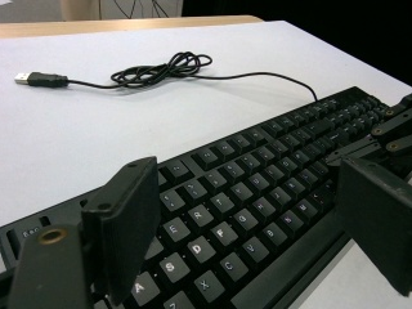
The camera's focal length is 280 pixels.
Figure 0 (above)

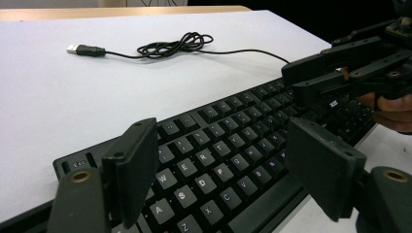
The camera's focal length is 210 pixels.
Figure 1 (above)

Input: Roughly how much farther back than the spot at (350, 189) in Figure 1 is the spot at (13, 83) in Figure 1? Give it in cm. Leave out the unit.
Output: 14.9
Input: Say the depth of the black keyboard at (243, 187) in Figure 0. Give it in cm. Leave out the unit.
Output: 20.5
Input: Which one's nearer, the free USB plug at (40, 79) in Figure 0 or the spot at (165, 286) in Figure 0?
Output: spot at (165, 286) in Figure 0
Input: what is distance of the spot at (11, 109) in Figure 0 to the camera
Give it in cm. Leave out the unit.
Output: 25.6
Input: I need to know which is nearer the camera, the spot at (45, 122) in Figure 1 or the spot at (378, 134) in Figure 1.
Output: spot at (45, 122) in Figure 1
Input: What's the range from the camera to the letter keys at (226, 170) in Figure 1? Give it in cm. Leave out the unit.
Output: 17.3
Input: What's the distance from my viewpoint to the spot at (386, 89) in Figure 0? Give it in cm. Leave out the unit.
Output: 45.0
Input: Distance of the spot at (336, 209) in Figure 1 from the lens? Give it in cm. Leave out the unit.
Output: 7.1
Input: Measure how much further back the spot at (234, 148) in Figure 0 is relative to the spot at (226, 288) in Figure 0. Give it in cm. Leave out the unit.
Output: 8.4
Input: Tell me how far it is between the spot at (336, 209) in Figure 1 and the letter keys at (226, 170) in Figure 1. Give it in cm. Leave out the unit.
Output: 10.7
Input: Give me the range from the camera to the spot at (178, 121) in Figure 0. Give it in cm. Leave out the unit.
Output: 28.6
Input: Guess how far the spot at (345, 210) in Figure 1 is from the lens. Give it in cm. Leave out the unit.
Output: 7.0
